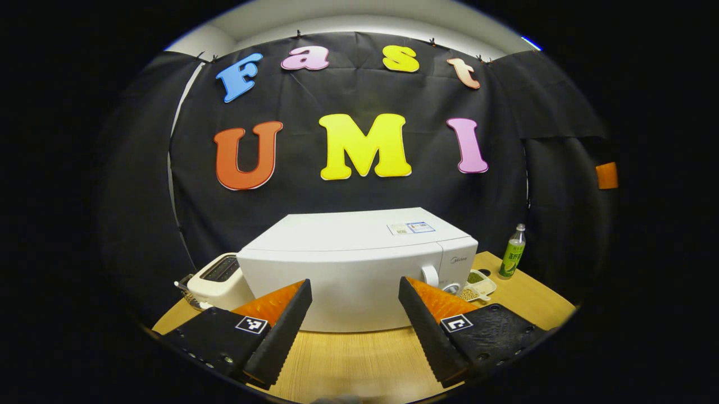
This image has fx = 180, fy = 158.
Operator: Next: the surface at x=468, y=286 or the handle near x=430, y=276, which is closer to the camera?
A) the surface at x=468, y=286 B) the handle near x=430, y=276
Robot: B
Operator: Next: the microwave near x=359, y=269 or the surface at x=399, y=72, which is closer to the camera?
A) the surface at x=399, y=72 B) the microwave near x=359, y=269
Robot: B
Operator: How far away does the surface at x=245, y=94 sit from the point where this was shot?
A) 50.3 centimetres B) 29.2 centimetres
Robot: A
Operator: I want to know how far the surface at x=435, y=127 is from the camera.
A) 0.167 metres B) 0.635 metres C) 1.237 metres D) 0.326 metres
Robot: B
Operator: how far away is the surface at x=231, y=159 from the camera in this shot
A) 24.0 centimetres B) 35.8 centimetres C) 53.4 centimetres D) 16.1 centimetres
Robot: C
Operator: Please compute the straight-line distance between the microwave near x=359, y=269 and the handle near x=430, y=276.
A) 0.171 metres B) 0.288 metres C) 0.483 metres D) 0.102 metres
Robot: D
